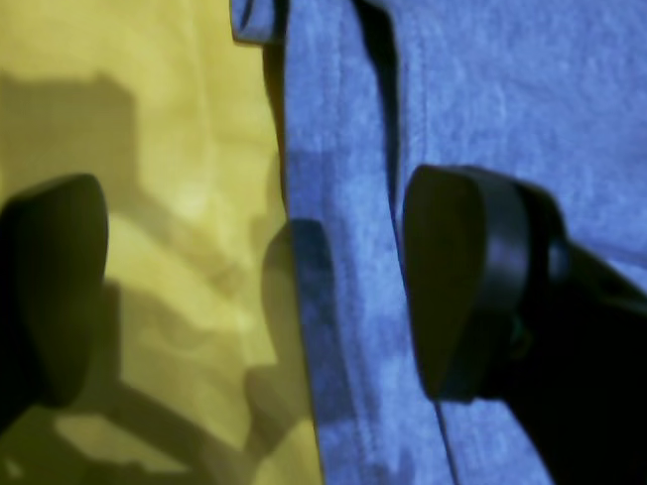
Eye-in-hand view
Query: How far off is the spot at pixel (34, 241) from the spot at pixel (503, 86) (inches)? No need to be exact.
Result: 6 in
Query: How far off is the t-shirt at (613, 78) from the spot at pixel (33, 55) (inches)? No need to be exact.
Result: 8 in
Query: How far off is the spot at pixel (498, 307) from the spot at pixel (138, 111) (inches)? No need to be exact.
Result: 5 in
